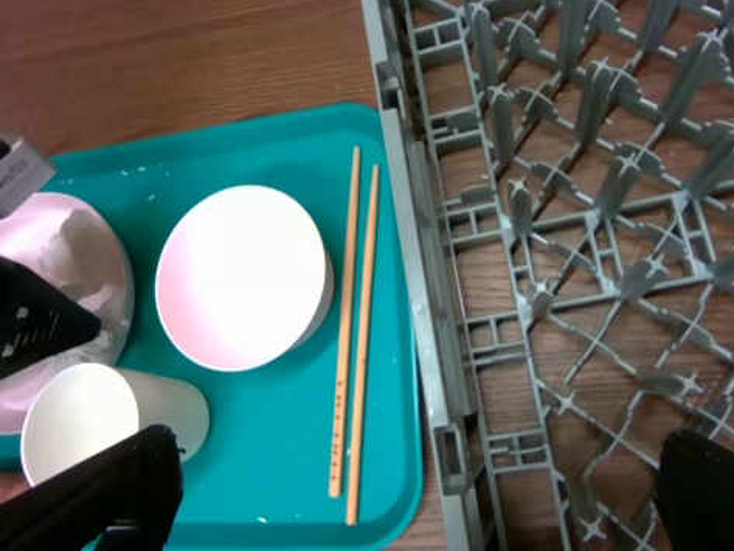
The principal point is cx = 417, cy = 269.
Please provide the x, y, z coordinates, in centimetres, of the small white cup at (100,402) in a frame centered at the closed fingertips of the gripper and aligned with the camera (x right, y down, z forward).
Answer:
(-18.2, 4.2, 19.1)
